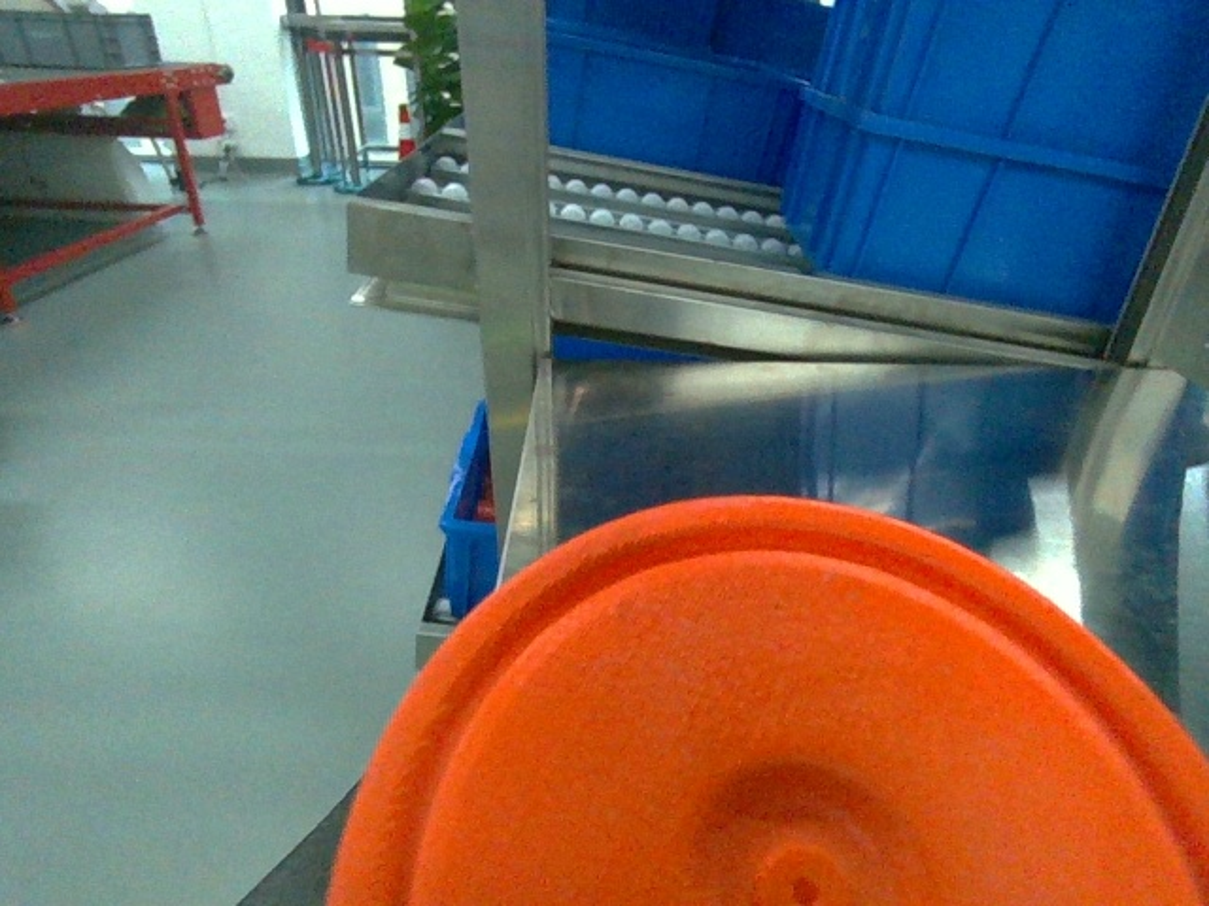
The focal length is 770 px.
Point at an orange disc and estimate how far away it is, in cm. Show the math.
Location: (794, 718)
Edges: (403, 701), (1158, 701)
Span in pixels = 1158 - 403 = 755 px
Actual span: about 7.7 cm
Distance = focal length * actual span / span in pixels = 770 * 7.7 / 755 = 7.9 cm
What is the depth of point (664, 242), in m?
0.907
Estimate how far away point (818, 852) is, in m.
0.077
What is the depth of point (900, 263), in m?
0.790
